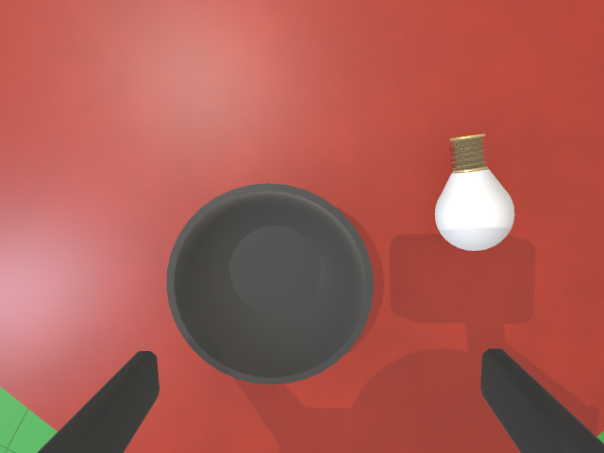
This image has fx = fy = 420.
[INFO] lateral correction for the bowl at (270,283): 2.1 cm to the left.
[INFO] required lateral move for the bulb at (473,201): Right.
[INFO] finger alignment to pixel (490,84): 7.4 cm to the right / 10.0 cm up.
